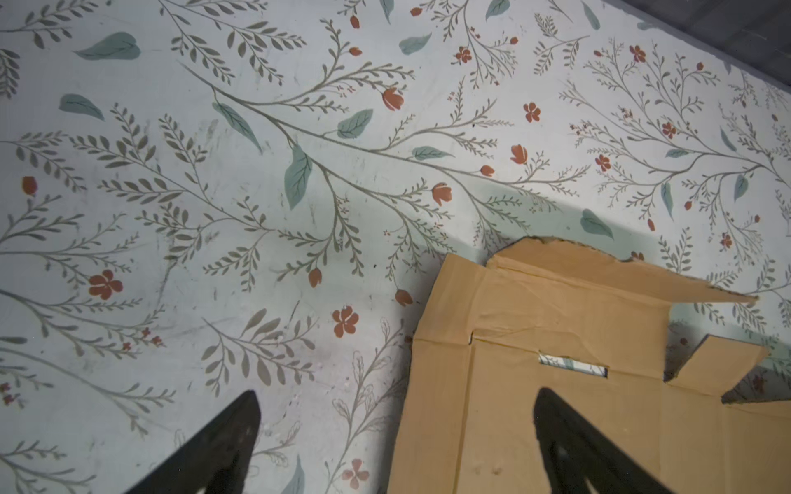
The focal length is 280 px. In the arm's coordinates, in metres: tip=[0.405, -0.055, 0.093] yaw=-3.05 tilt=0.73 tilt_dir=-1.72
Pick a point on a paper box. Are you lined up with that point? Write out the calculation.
Paper box: at (556, 363)
Going straight down, the gripper lands at: (366, 368)
Gap right in the image: about 0.135 m
Gap up in the image: about -0.002 m
Image right, in the arm's axes = (cos(yaw), sin(yaw)) = (cos(-3.05), sin(-3.05)) = (-0.996, -0.091)
Image up, in the arm's axes = (-sin(yaw), cos(yaw)) = (0.091, -0.996)
Move = gap right * image right + gap up * image up = 0.135 * (-0.996, -0.091) + (-0.002) * (0.091, -0.996) = (-0.135, -0.010) m
Target = tip + move = (0.405, -0.055) + (-0.135, -0.010) = (0.270, -0.065) m
Distance to move = sqrt((-0.135)^2 + (-0.010)^2) = 0.135 m
Lined up (within 0.02 m)? 0.135 >= 0.02, so no
